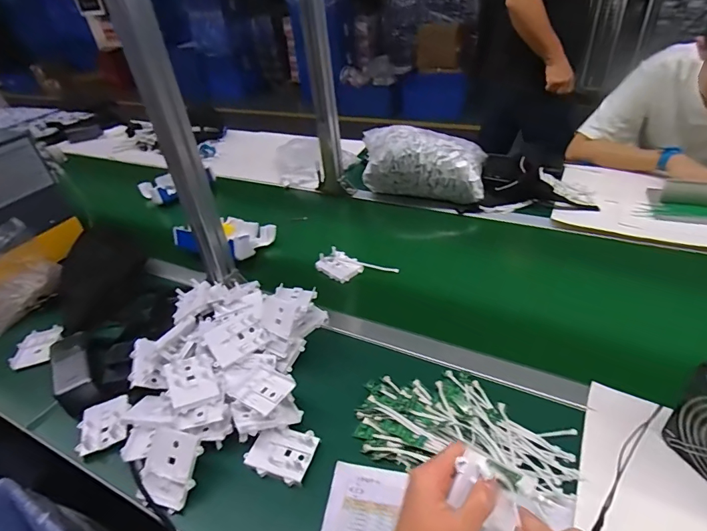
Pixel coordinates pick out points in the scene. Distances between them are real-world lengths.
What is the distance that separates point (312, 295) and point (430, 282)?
18.07 inches

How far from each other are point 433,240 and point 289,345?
0.544m

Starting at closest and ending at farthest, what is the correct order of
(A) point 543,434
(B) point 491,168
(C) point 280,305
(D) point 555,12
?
(A) point 543,434
(C) point 280,305
(B) point 491,168
(D) point 555,12

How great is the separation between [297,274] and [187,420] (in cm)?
47.9

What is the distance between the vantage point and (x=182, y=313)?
2.311 ft

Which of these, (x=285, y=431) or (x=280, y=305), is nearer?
(x=285, y=431)

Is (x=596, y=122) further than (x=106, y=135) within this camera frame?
No

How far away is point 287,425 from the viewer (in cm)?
55.0

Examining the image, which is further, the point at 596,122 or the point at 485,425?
the point at 596,122

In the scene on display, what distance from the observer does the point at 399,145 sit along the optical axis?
0.990 meters

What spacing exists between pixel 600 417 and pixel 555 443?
0.073m

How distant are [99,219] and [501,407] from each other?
0.901m

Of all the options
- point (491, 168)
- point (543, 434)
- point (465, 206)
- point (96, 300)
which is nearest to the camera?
point (543, 434)

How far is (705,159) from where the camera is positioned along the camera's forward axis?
42.05 inches

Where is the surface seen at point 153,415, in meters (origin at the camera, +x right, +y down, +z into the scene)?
(-0.273, 0.205, 0.573)

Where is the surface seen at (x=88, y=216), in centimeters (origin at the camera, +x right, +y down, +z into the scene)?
(-58.1, -10.8, 91.9)

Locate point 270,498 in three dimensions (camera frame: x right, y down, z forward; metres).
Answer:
(-0.112, 0.312, 0.562)

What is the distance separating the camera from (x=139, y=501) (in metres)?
0.504

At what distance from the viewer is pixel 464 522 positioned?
31.0 cm

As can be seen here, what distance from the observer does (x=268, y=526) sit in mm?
559

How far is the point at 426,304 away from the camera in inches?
43.49

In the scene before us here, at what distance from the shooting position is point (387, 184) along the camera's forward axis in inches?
39.23

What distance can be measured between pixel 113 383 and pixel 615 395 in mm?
698
